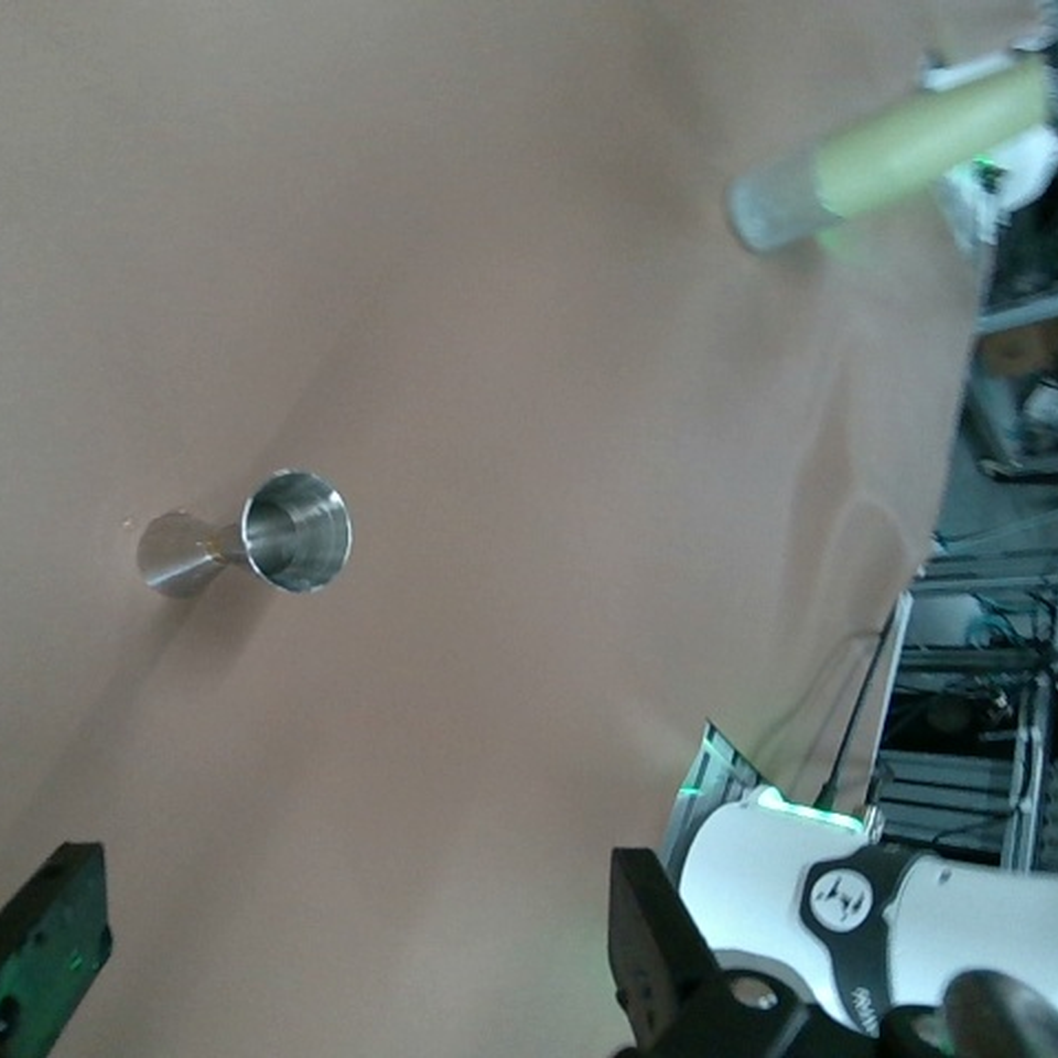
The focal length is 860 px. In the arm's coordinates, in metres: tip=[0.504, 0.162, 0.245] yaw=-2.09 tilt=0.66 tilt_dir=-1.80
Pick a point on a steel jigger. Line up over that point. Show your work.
Steel jigger: at (287, 536)
Where the gripper would land: (39, 730)
Gap right in the picture ≈ 0.078 m
Gap up in the picture ≈ 0.081 m
Picture right, in the arm's axes = (cos(yaw), sin(yaw)) = (cos(-2.09), sin(-2.09)) = (-0.496, -0.868)
Picture up, in the arm's axes = (-sin(yaw), cos(yaw)) = (0.868, -0.496)
Move = gap right × picture right + gap up × picture up = 0.078 × (-0.496, -0.868) + 0.081 × (0.868, -0.496) = (0.032, -0.108) m
Target = tip + move = (0.504, 0.162) + (0.032, -0.108) = (0.536, 0.054) m
Length of the move = √(0.032² + (-0.108)²) = 0.113 m
Lined up to begin with (within 0.02 m)? 0.113 ≥ 0.02, so no
